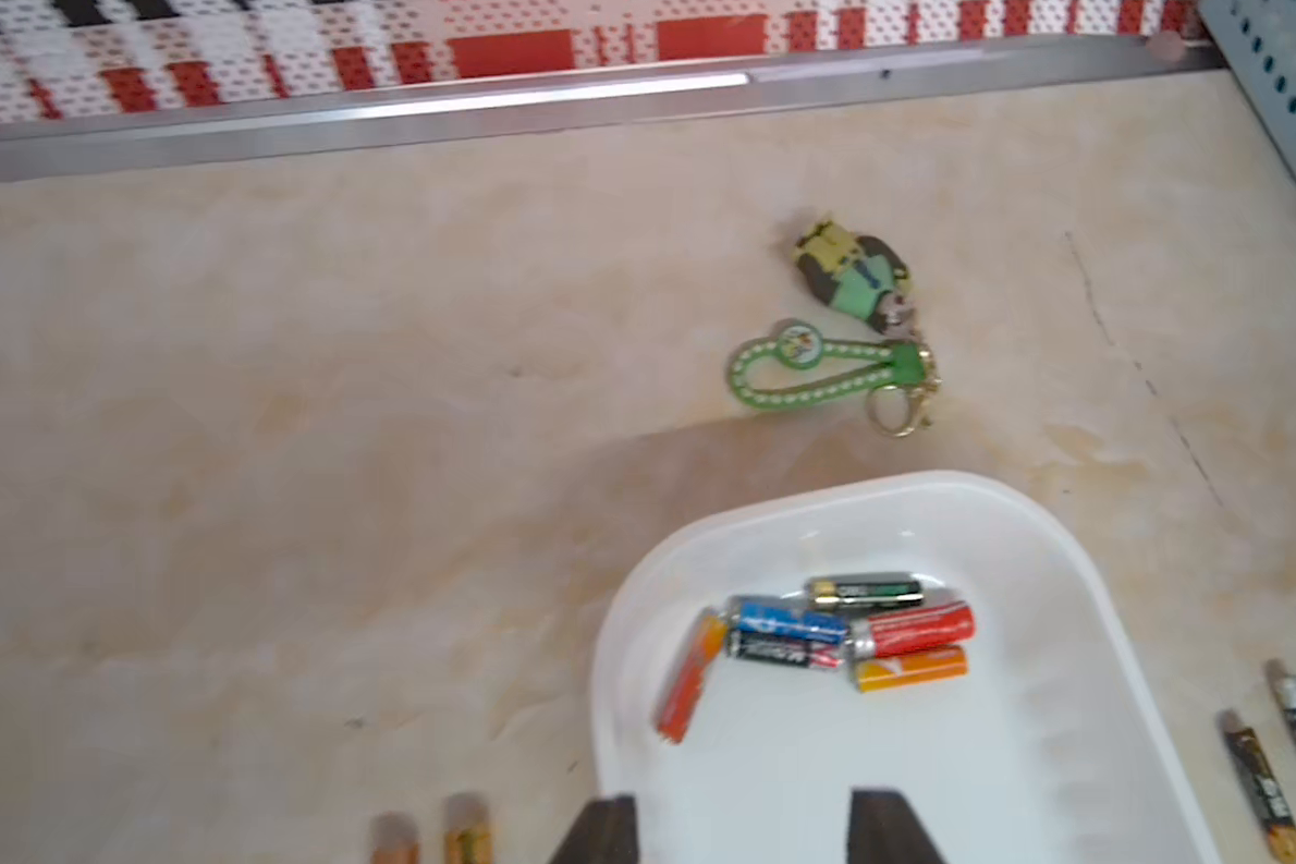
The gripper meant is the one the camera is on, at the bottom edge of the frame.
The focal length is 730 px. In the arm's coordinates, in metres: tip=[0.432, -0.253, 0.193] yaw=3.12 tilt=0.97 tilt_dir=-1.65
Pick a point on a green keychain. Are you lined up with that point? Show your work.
Green keychain: at (897, 366)
Spot straight below the gripper: (690, 841)
Gap right in the image ≈ 0.088 m
Gap up in the image ≈ 0.179 m
Image right, in the arm's axes = (cos(yaw), sin(yaw)) = (cos(3.12), sin(3.12)) = (-1.000, 0.022)
Image up, in the arm's axes = (-sin(yaw), cos(yaw)) = (-0.022, -1.000)
Move = gap right · image right + gap up · image up = 0.088 · (-1.000, 0.022) + 0.179 · (-0.022, -1.000) = (-0.092, -0.177) m
Goal = tip + move = (0.432, -0.253) + (-0.092, -0.177) = (0.340, -0.430) m
Distance to move = √((-0.092)² + (-0.177)²) = 0.199 m
Lined up (within 0.02 m)? 0.199 ≥ 0.02, so no
